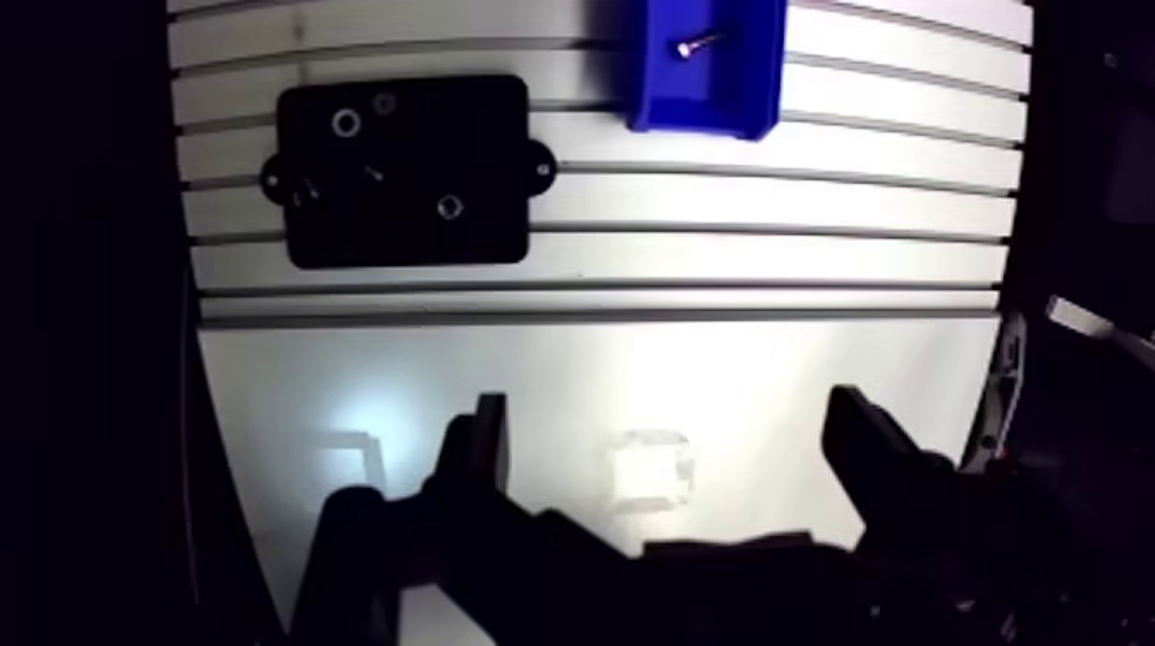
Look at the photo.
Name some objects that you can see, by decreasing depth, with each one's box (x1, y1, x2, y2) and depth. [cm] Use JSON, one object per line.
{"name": "small metal screw", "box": [437, 194, 464, 222], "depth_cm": 51.5}
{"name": "blue plastic bin", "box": [631, 0, 785, 141], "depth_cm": 49.1}

